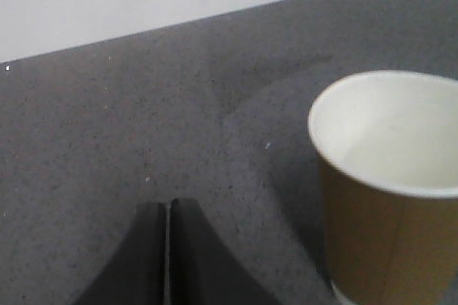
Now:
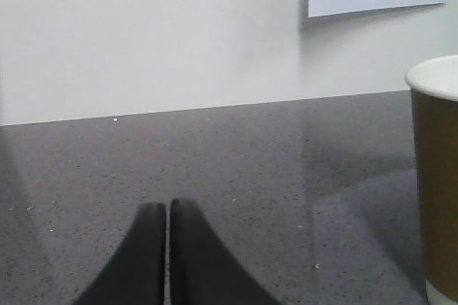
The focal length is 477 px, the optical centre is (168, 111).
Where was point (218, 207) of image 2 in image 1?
[132, 192]
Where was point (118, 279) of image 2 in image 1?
on the gripper
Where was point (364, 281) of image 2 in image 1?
[275, 272]
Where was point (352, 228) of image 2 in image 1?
[261, 203]
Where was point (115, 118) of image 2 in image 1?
[7, 66]
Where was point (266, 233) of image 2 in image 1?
hidden
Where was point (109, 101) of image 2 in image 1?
out of view
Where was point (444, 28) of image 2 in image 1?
out of view
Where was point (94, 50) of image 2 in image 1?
out of view
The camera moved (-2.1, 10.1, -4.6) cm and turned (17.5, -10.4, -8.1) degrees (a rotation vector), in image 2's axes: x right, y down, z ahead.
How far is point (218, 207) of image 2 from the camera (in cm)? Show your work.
Match in image 1: (132, 192)
Lens distortion: small
Without the rotation = (132, 192) rotated by (-17.5, 10.4, 8.1) degrees = (197, 355)
Parallax in y = 355 − 207 = 148 px
Pixels from centre = 355 − 111 = 244 px
Depth = (focal length × move down − pixels from centre × move ahead) / parallax = (477 × 10.1 − 244 × (-4.6)) / 148 = (4817.7 − (-1122.4)) / 148 = 5940.1 / 148 = 40.1 cm
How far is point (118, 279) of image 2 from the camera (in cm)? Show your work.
Match in image 1: it moves with the camera, so can't triangulate
Depth ≈ 8.0 cm
